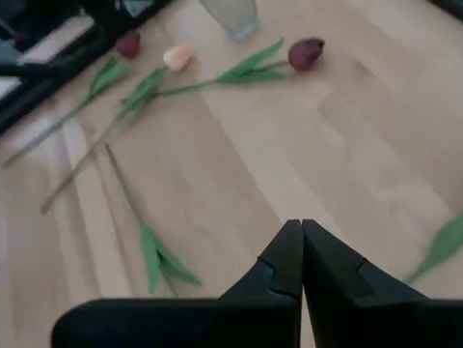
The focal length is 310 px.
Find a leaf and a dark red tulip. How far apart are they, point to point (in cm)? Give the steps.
Leaf: at (253, 61), depth ≈ 40.9 cm
Dark red tulip: at (306, 48), depth ≈ 37.8 cm
Offset in the image plane ≈ 6.7 cm
Depth offset = 40.9 − 37.8 = 3.1 cm
Distance = √(offset in the image plane² + depth offset²) = √(6.7² + 3.1²) = 7.4 cm
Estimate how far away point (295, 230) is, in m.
0.093
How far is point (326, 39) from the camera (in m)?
0.412
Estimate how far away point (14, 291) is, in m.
0.432
